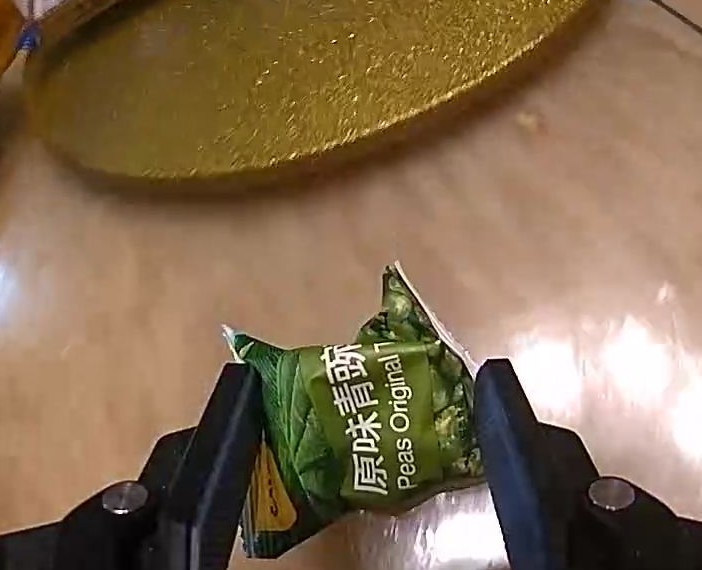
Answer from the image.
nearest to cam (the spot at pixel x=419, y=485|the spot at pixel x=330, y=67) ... The spot at pixel x=419, y=485
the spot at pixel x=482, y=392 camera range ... 11.7 cm
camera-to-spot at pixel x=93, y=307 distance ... 22.1 cm
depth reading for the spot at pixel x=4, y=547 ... 7.6 cm
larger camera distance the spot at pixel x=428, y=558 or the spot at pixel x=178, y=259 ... The spot at pixel x=178, y=259
